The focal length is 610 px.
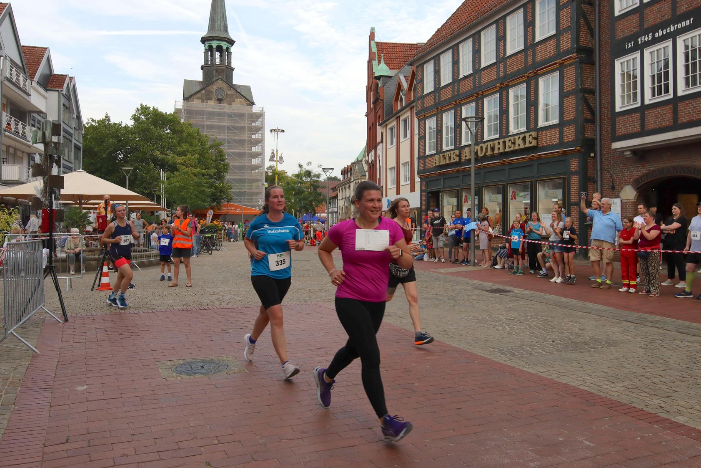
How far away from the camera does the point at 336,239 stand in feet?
14.6

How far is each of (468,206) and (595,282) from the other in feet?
46.3

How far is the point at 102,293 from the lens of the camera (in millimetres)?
12903

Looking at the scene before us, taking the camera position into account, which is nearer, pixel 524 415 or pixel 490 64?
pixel 524 415

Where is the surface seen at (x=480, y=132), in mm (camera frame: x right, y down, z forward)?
(5742, -4485, 26647)

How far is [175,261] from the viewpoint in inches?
556

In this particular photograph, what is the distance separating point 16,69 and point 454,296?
33.5m

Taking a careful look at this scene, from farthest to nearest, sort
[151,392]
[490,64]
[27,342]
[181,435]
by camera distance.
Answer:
[490,64], [27,342], [151,392], [181,435]

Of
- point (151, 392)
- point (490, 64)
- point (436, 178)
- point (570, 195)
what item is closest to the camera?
point (151, 392)

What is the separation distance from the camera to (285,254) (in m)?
6.01

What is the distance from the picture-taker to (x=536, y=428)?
4.43 m

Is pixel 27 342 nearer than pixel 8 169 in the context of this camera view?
Yes

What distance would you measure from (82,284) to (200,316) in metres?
6.95

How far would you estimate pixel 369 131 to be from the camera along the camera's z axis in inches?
1996

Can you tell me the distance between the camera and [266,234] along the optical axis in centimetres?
598

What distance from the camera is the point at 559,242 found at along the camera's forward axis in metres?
14.9

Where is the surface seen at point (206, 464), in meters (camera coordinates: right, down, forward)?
(-0.88, 1.42, 3.75)

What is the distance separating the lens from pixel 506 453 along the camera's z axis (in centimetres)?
395

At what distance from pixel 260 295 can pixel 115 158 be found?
5987cm

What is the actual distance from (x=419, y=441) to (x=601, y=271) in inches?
516

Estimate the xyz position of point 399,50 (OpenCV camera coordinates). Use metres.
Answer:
(4.09, -15.16, 49.99)

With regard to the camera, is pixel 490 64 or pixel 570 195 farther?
pixel 490 64

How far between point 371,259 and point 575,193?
1820 centimetres
